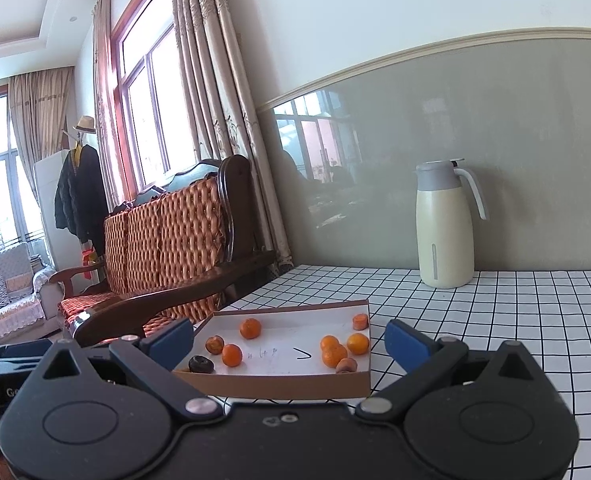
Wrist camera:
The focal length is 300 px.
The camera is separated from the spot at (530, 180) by 515 mm.
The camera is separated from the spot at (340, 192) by 864 mm.
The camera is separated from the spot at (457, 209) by 550 mm.
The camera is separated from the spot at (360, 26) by 669 mm.
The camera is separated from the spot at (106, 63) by 1708 mm.
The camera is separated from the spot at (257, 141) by 950 mm.
